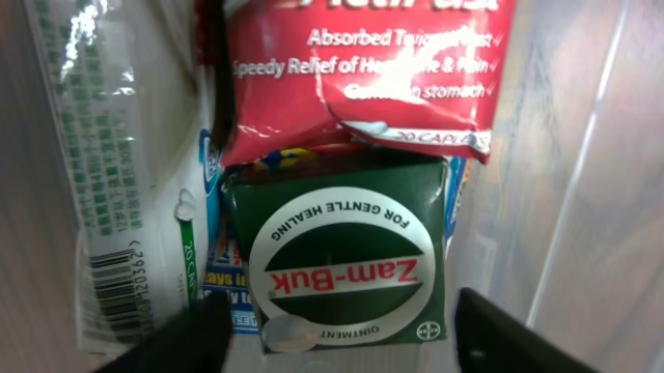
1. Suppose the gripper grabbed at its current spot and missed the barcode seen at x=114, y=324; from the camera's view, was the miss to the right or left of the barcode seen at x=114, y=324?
right
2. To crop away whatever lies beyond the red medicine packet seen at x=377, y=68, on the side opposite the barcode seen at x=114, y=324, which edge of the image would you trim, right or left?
right
